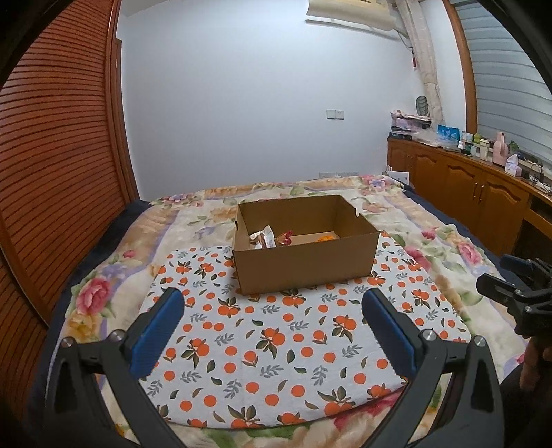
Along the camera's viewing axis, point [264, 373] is 28.5 cm out.
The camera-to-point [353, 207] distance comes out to 53.1 cm.
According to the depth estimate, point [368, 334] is 33.1 cm from the camera.
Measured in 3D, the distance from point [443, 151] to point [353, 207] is 130.7 cm.
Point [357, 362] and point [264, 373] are 15.7 cm apart.
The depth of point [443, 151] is 111.9 cm.
